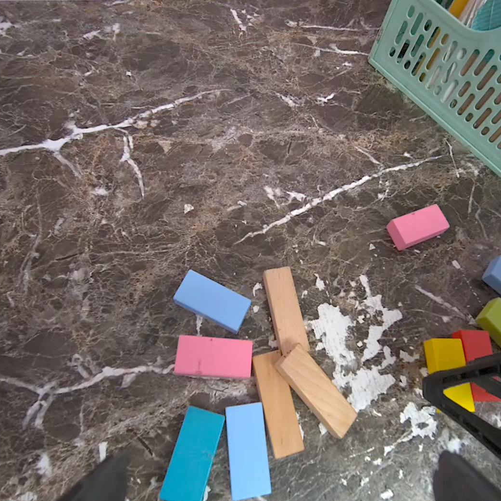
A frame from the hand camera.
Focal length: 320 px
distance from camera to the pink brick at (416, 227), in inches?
13.2 inches.
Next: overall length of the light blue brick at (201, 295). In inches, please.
2.4 inches.
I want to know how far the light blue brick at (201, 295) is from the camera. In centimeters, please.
27.7 centimeters.
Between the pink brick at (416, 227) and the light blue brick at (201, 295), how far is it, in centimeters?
22.5 centimeters.
